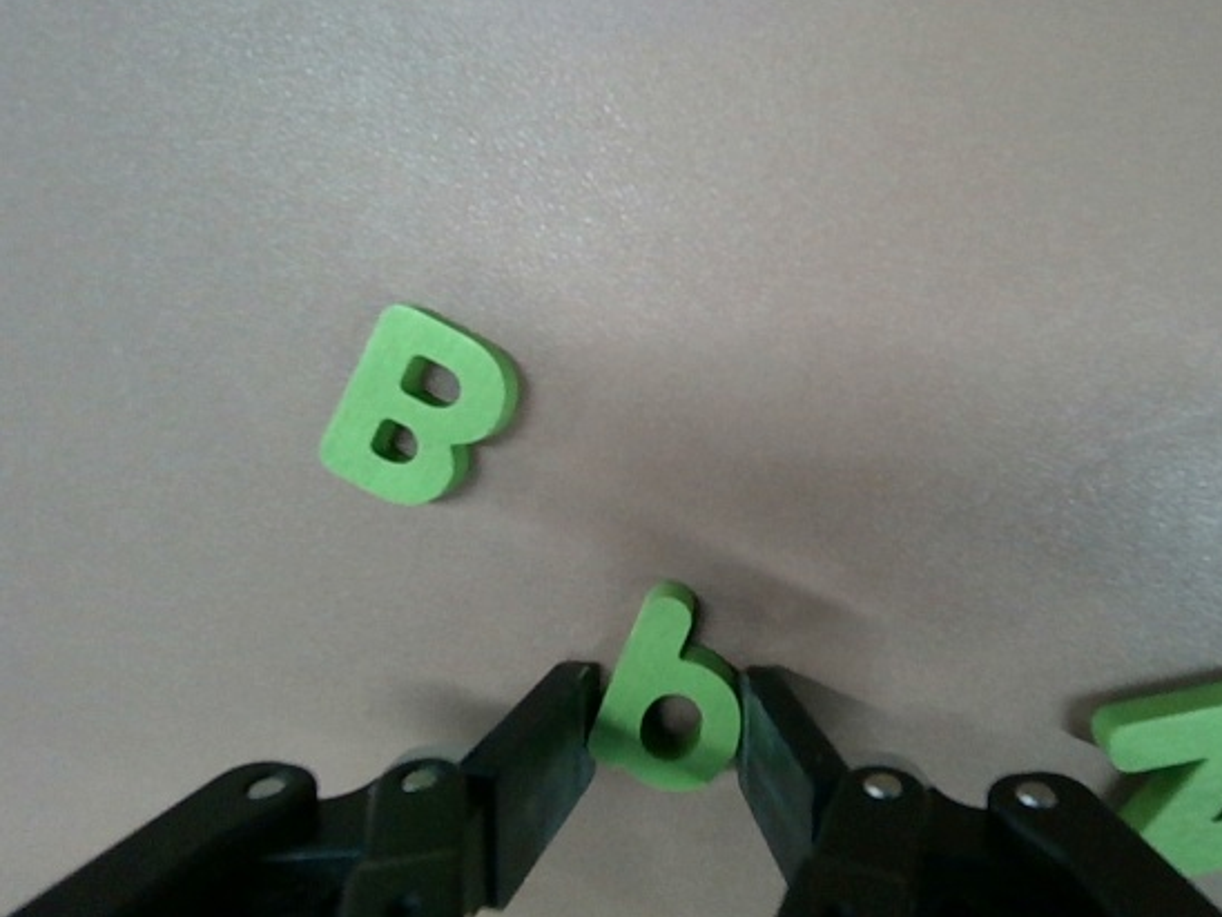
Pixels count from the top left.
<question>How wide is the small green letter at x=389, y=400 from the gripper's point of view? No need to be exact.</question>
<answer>About 2cm.</answer>
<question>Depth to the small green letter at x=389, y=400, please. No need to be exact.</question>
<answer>Maybe 14cm.</answer>
